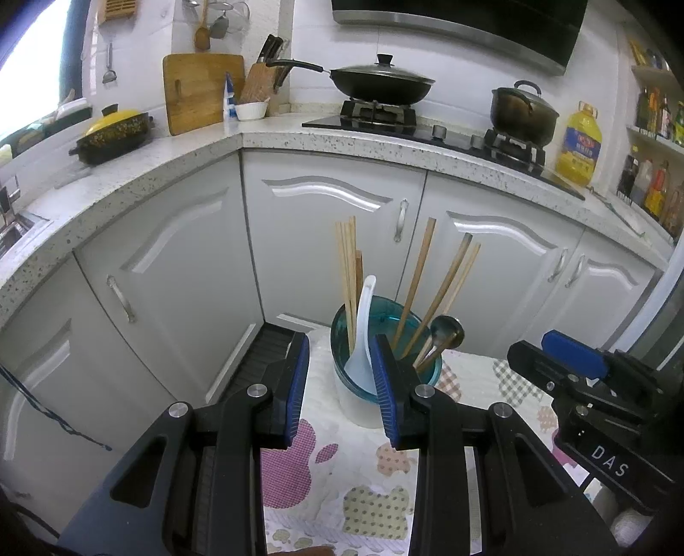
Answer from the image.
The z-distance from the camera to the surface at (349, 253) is 26 centimetres.
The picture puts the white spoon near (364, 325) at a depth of 27 centimetres.
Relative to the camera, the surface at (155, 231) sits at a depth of 39 centimetres.
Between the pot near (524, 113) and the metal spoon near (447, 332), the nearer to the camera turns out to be the metal spoon.
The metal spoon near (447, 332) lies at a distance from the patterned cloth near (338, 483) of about 22 centimetres.
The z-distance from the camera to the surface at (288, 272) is 79 centimetres.
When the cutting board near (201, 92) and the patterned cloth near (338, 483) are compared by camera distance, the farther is the cutting board.
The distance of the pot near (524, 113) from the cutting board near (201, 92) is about 98 centimetres.
